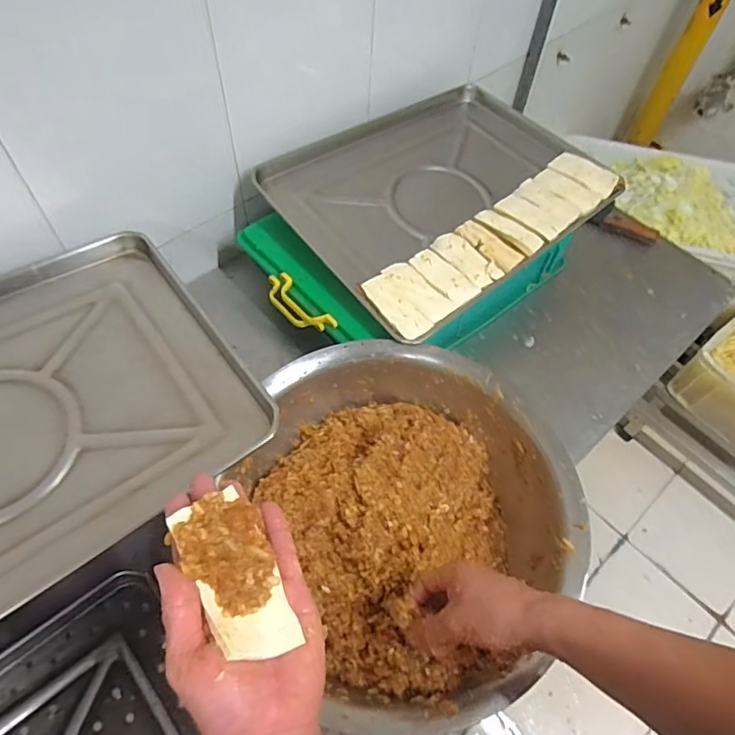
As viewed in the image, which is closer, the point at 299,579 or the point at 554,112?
the point at 299,579

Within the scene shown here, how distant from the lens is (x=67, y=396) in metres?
0.665

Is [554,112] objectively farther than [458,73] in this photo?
Yes

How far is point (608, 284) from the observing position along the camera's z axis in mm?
1060

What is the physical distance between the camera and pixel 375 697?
0.593 meters

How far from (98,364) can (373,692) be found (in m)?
0.517

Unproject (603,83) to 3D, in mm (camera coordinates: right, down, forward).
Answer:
(737, -887, 1690)

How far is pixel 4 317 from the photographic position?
27.72 inches

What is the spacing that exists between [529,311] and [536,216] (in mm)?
176

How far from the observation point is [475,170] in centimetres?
102.7

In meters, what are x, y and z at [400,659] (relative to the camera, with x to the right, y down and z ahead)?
(0.037, 0.325, 0.603)

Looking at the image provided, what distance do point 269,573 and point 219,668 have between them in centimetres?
6.7

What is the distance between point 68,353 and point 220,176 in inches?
15.53

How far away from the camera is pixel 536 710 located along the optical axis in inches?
51.75

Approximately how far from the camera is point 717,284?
1085mm

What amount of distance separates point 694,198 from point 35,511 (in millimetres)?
1848

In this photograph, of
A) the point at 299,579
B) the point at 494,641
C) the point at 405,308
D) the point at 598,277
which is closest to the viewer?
the point at 299,579

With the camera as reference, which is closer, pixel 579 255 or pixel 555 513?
pixel 555 513

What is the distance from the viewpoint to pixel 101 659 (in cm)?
68.8

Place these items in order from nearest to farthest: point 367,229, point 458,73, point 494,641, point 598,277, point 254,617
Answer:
point 254,617, point 494,641, point 367,229, point 598,277, point 458,73

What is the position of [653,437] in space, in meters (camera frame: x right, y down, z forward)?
(0.884, 0.217, 1.674)

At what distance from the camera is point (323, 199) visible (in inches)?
36.31

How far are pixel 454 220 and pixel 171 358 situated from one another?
53.9 centimetres
